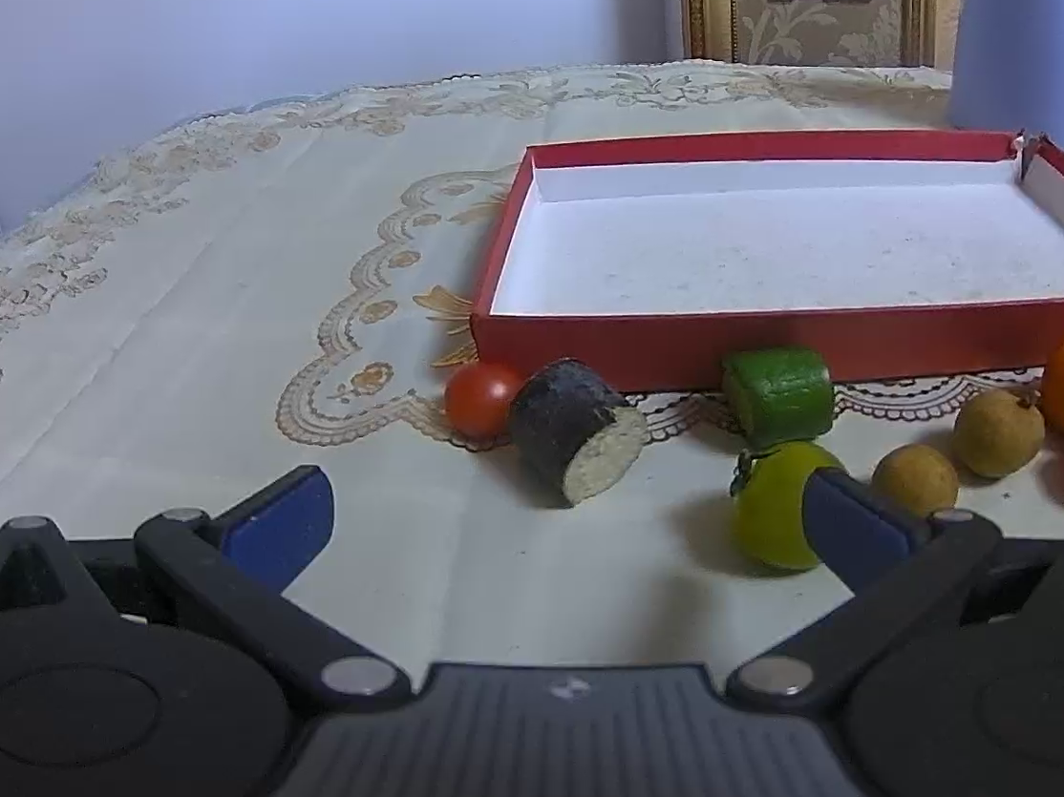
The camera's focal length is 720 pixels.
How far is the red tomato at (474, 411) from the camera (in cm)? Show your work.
Physical size ≈ 2.8 cm
Edge pixels: (465, 441), (489, 364)
Size in the image = √((489 - 465)² + (441 - 364)²) = 81 px
Depth = focal length · physical size / size in the image = 720 · 2.8 / 81 = 24.9 cm
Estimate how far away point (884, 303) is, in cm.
29.0
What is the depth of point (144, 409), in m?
0.266
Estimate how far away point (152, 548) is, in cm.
7.8
